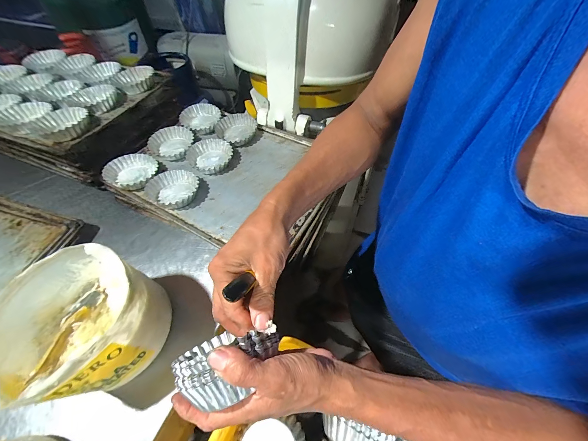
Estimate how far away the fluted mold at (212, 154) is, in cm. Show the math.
Edges: (185, 155), (232, 155)
True size ~ 10.9 cm
Size in the image = 232 - 185 = 47 px
Focal length ~ 250 px
Distance from the camera = focal length * true size / size in the image = 250 * 10.9 / 47 = 58.0 cm
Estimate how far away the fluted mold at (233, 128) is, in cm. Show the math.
Edges: (214, 129), (257, 129)
True size ~ 10.8 cm
Size in the image = 257 - 214 = 43 px
Distance from the camera = focal length * true size / size in the image = 250 * 10.8 / 43 = 62.8 cm
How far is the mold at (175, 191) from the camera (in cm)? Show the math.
Edges: (144, 188), (198, 188)
True size ~ 11.3 cm
Size in the image = 198 - 144 = 54 px
Distance from the camera = focal length * true size / size in the image = 250 * 11.3 / 54 = 52.3 cm
